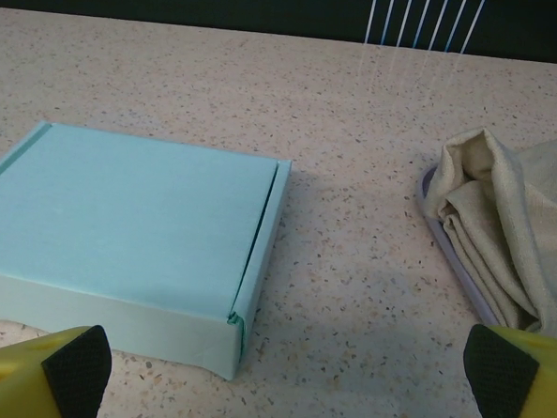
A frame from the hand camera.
Input: Okay, the flat light-blue paper box at pixel (121, 232) versus pixel (498, 127): which one's closer to the camera?
Output: flat light-blue paper box at pixel (121, 232)
Input: Checking: how far is pixel (52, 301) from my camera right now? Use m. Just the number.
Output: 0.158
Input: Relative to pixel (152, 356), how far back does pixel (247, 166) sit? Use m. Just the number.
Output: 0.031
